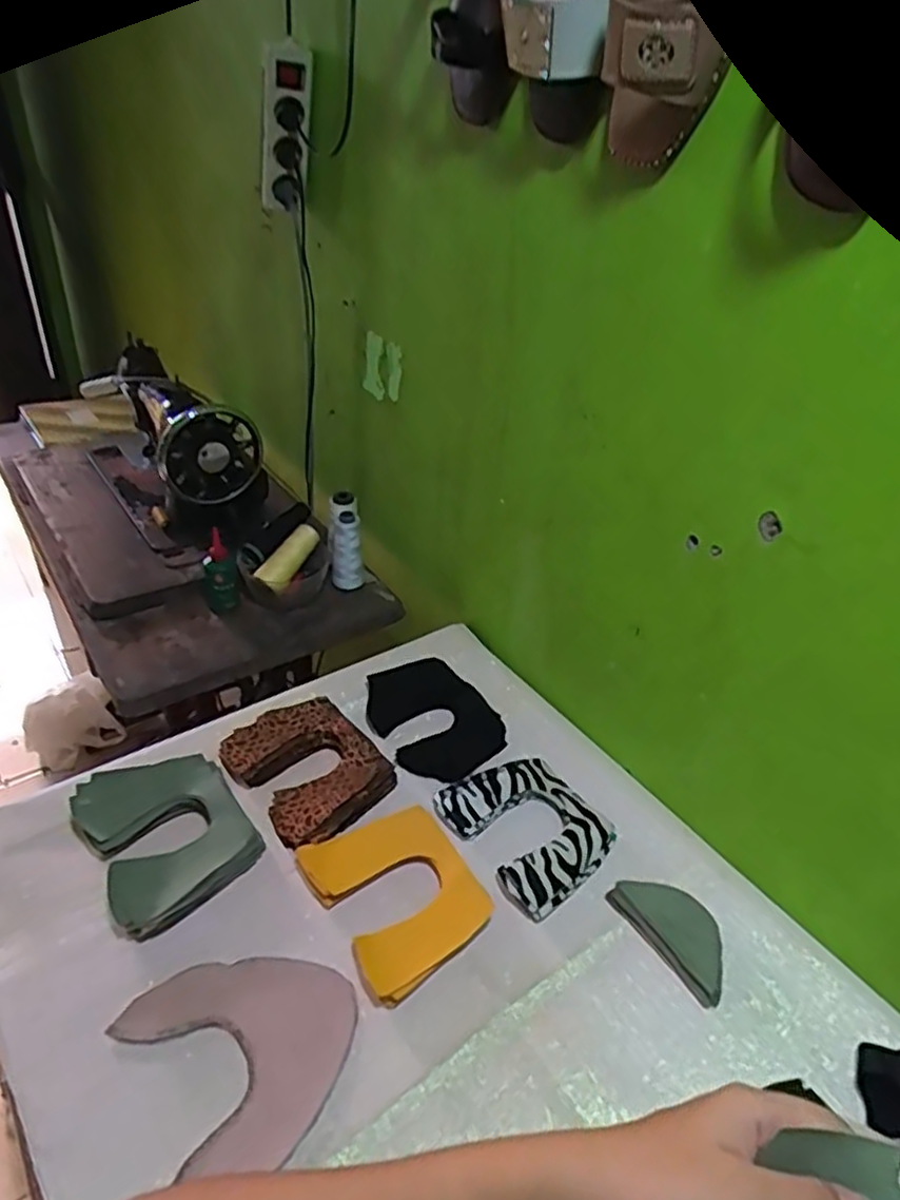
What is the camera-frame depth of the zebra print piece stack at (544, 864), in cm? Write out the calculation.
Edge pixels: (472, 773), (575, 892)
Physical size parallel to the image plane ≈ 15.4 cm
Size in pixels = √((575 - 472)² + (892 - 773)²) = 157 px
Focal length ≈ 730 px
Depth = focal length · physical size / size in pixels = 730 · 15.4 / 157 = 71.6 cm
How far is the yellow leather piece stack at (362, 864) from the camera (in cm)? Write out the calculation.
Edge pixels: (306, 845), (396, 1005)
Physical size parallel to the image plane ≈ 16.3 cm
Size in pixels = √((396 - 306)² + (1005 - 845)²) = 184 px
Depth = focal length · physical size / size in pixels = 730 · 16.3 / 184 = 64.7 cm
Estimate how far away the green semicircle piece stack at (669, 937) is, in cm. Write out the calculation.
Edge pixels: (616, 882), (721, 997)
Physical size parallel to the image plane ≈ 13.6 cm
Size in pixels = √((721 - 616)² + (997 - 882)²) = 156 px
Depth = focal length · physical size / size in pixels = 730 · 13.6 / 156 = 63.6 cm
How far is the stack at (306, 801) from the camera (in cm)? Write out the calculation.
Edge pixels: (267, 711), (354, 823)
Physical size parallel to the image plane ≈ 14.6 cm
Size in pixels = √((354 - 267)² + (823 - 711)²) = 142 px
Depth = focal length · physical size / size in pixels = 730 · 14.6 / 142 = 75.1 cm
